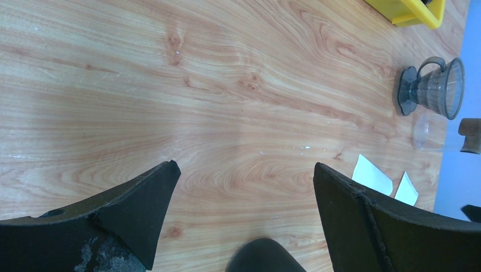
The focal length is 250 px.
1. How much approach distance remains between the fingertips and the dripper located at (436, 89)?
239 mm
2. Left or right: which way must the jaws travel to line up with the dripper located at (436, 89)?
Right
